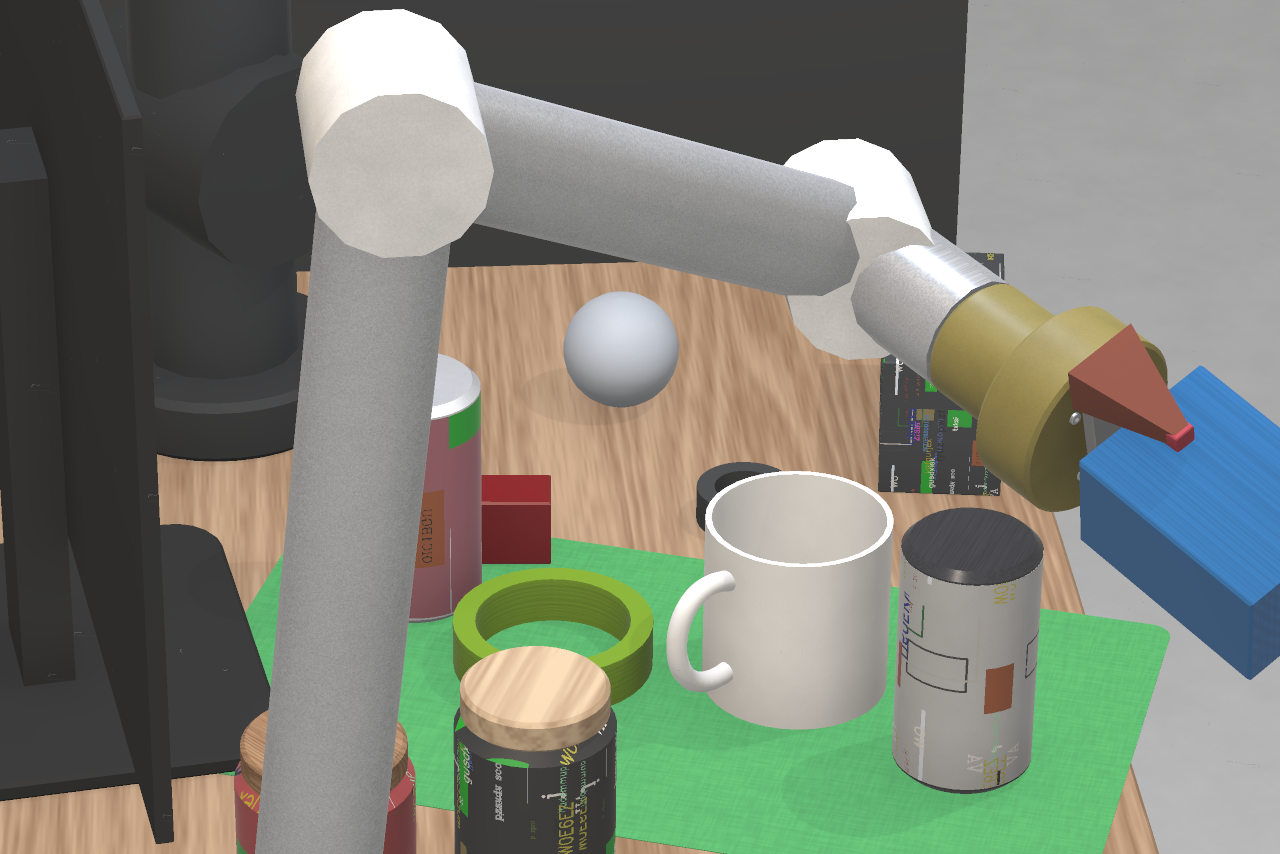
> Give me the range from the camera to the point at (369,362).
1.71 m
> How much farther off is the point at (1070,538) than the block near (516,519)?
1.76 m
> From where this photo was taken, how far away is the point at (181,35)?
2.42 m
